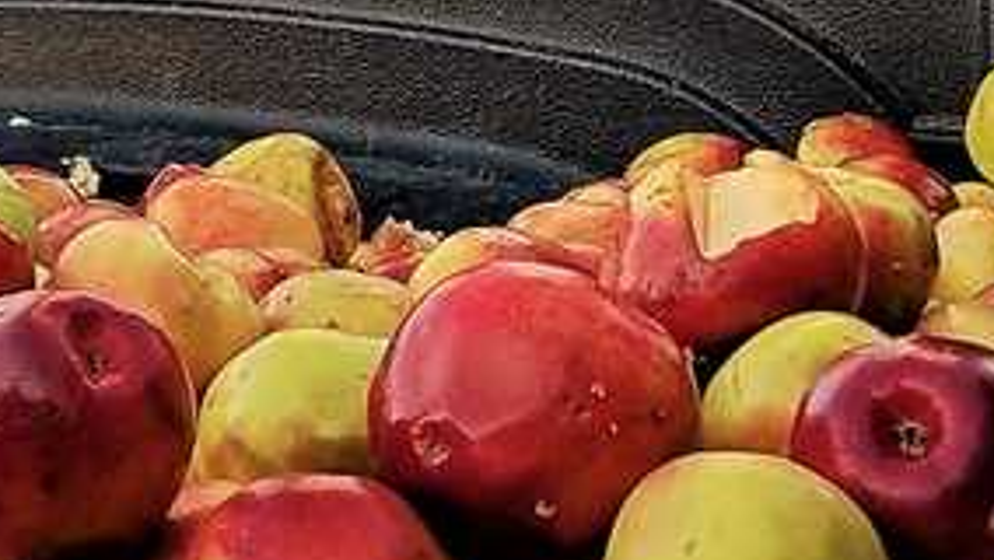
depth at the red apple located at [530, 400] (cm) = 82
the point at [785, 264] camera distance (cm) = 93
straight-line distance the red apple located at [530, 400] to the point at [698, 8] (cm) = 41
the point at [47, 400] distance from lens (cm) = 81
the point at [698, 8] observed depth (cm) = 122
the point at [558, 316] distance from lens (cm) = 84
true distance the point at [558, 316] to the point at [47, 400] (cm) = 13
